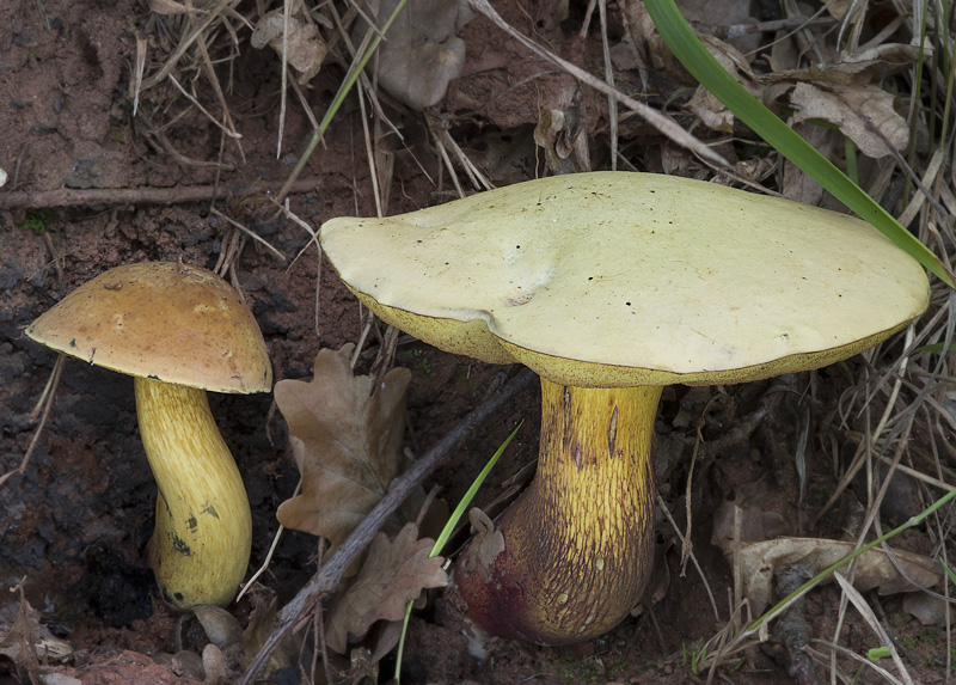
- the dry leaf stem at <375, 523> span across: 0.004 metres
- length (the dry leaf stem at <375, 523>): 0.102 metres
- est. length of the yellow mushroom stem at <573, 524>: 0.060 metres
